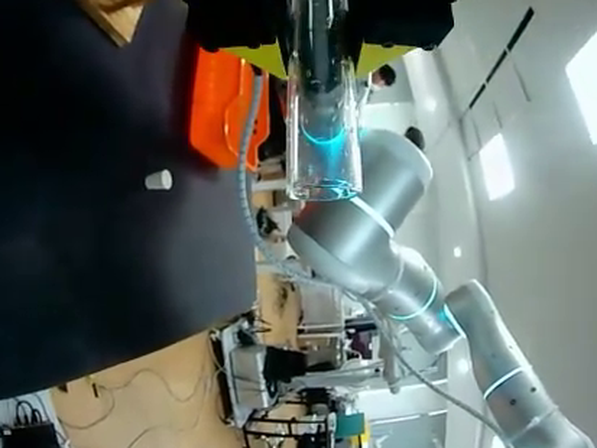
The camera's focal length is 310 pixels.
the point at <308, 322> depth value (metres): 5.12
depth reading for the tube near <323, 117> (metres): 0.09
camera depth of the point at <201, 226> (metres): 0.46
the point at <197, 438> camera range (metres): 1.46
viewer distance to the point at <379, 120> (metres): 5.31
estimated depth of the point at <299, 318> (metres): 5.02
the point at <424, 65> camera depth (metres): 4.15
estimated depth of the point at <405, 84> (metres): 5.30
